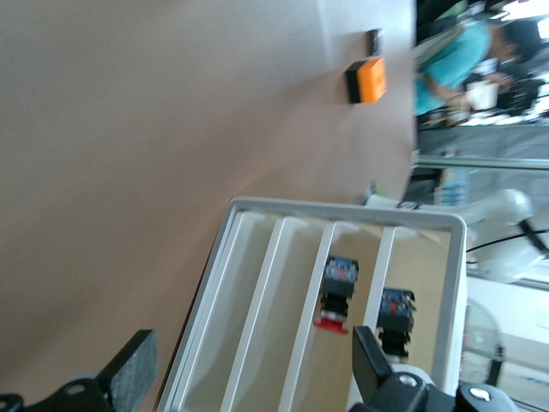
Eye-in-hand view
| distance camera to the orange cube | 71.8cm |
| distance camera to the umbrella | not in frame |
